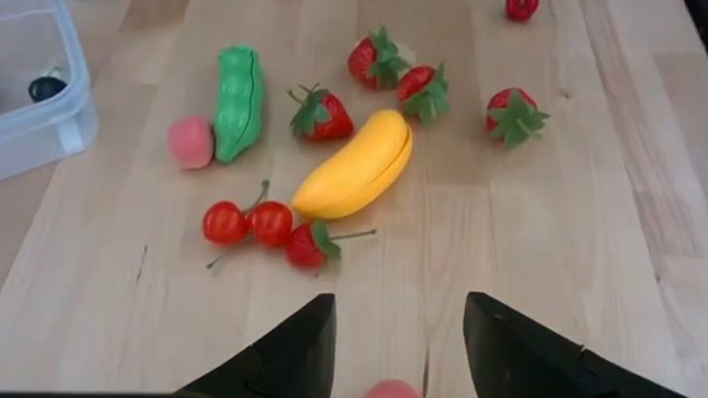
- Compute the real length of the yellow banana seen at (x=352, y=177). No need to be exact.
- 8 centimetres or so.
